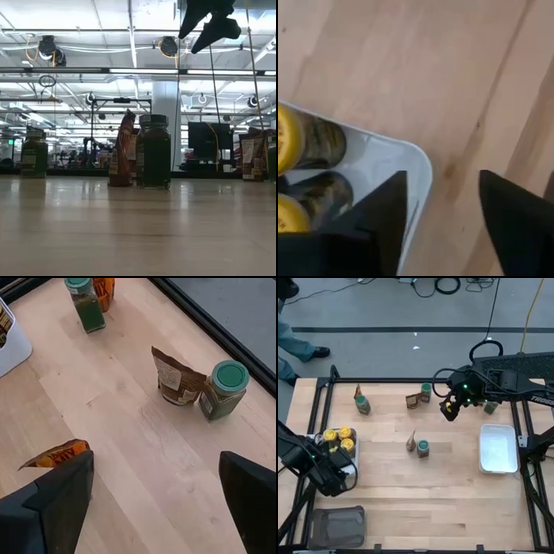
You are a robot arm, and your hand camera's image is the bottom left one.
The point at (174,474) and the jar at pixel (227,385) differ in depth, and the closer of them is the jar at pixel (227,385).
The point at (143,491) and the point at (225,390) differ in depth, and the closer of them is the point at (225,390).
The point at (39,495) and the point at (158,504) differ in depth, and the closer of them is the point at (39,495).
The point at (35,531) and the packet at pixel (171,375) differ in depth, and the closer of them is the point at (35,531).
The estimated depth of the point at (111,473) from the camera is 15 inches.
Taking depth into account, the packet at pixel (171,375) and the point at (143,491) are 7 inches apart.
In the real scene, the jar at pixel (227,385) and the point at (111,473) are separated by 8 inches, point to point.
